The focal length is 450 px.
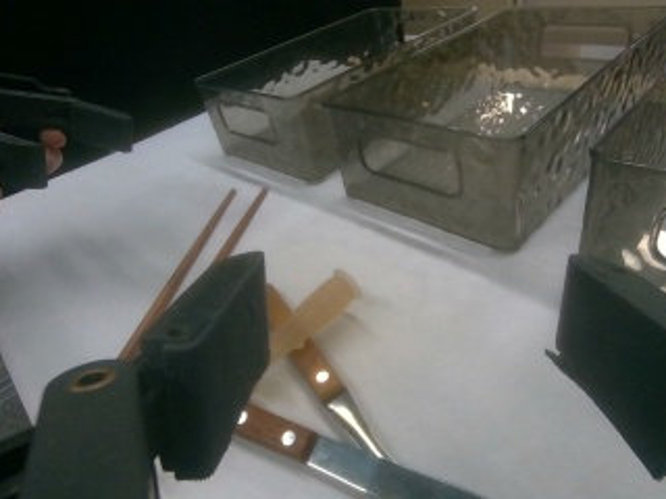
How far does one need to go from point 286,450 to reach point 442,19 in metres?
0.478

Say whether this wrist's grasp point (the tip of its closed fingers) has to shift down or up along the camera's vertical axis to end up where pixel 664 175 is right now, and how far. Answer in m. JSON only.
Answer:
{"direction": "up", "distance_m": 0.039}

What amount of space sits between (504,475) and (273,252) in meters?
0.206

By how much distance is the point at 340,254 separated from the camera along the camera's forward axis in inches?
12.01

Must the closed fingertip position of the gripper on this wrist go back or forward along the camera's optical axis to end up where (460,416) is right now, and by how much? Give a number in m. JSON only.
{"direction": "forward", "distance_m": 0.083}

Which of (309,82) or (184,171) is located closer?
(184,171)

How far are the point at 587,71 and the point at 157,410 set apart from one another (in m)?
0.475

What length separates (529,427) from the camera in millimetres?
182

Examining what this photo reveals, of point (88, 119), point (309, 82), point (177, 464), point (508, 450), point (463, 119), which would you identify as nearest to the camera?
point (177, 464)

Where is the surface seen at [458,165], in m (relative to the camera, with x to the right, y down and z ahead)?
(0.072, -0.048, 0.254)

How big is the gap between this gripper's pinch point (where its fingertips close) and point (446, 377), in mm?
118

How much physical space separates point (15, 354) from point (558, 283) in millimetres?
330

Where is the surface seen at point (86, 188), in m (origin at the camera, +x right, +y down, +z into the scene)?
(-0.250, -0.063, 0.482)

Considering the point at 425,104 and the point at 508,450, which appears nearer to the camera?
the point at 508,450

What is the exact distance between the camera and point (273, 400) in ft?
0.735

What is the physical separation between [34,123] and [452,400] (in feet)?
0.977

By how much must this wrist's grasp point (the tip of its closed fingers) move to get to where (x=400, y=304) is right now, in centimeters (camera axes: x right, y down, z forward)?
(2.0, 2.3, 14.4)

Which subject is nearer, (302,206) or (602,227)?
(602,227)

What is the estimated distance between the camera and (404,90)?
37.4 centimetres

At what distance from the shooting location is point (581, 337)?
0.085 metres

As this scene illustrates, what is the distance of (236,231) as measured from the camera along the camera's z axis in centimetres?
35.4

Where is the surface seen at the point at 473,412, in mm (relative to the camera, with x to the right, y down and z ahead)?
(62, 72, 194)

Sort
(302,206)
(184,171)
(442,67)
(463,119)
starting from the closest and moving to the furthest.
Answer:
(302,206)
(442,67)
(463,119)
(184,171)

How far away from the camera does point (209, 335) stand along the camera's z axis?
73 mm

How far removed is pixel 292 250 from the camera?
320 mm

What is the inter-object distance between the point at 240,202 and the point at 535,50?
0.327 meters

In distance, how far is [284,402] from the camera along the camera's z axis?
221mm
